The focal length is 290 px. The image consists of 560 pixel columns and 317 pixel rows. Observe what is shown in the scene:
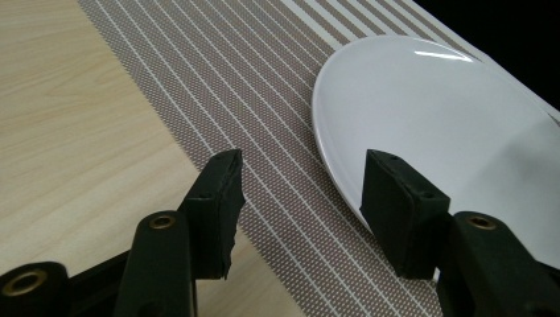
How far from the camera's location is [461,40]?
11.62 inches

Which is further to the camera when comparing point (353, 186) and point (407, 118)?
point (407, 118)

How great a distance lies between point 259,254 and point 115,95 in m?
0.130

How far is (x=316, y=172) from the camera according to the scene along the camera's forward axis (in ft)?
0.579

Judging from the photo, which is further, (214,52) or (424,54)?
(424,54)

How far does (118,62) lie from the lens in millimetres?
189

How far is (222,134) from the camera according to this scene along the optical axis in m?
0.176

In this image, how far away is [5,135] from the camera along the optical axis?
0.150 m

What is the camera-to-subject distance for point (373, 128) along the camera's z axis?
0.205 m

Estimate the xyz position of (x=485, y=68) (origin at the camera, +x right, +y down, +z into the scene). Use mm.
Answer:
(180, -80, 250)

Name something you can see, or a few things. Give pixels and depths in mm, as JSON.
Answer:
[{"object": "striped placemat", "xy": [264, 79], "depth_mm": 207}]

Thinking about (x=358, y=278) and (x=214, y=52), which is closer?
(x=358, y=278)

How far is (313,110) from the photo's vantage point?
0.578 feet

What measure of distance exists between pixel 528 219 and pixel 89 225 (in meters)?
0.263

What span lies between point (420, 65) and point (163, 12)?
0.218 m

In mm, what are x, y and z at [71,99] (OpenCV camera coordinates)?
(-123, -35, 168)

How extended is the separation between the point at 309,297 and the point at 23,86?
20.0 cm

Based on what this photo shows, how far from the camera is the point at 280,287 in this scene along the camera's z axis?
139 mm
